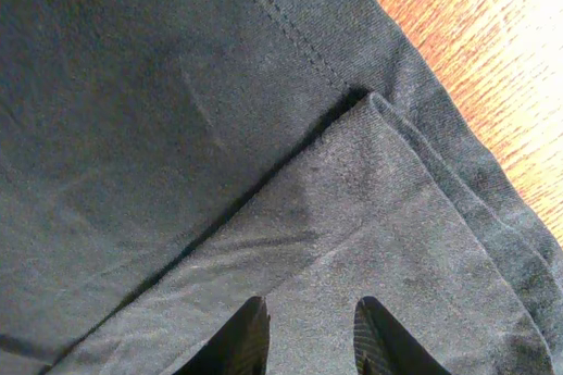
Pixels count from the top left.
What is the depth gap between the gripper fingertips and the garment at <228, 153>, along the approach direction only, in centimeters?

About 4.7cm.

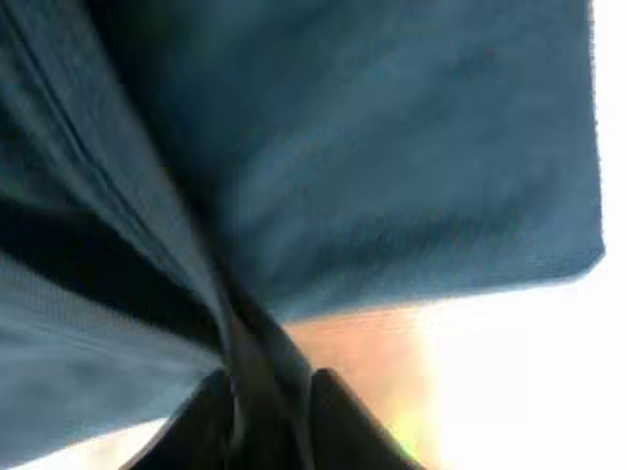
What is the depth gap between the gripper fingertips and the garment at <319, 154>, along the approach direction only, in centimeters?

About 4.9cm.

